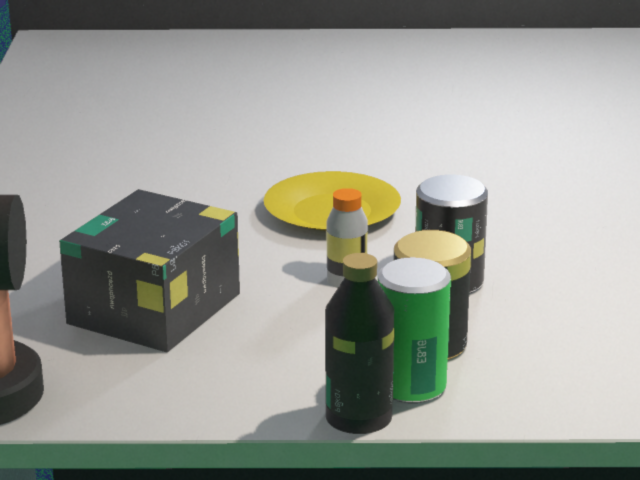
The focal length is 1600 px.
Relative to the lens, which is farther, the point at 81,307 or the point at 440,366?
the point at 81,307

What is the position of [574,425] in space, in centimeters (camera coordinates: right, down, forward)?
(23.0, 16.8, 144.5)

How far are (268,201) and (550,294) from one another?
1.177ft

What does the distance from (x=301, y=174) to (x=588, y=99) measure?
48.0 centimetres

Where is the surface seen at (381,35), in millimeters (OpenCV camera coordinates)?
(93, -308, 2405)

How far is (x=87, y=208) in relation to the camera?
186.2 cm

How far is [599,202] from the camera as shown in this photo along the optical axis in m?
1.871

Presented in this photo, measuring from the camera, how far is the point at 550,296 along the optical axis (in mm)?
1665

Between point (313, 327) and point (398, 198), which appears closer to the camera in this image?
point (313, 327)

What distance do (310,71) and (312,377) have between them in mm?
832

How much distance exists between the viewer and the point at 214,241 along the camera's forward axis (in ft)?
5.248

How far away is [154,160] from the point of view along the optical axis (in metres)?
1.987

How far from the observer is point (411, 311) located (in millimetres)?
1432

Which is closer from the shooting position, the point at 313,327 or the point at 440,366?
the point at 440,366

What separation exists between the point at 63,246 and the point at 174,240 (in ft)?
0.360

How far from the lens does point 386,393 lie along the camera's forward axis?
142.8cm

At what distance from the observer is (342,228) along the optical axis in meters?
1.651
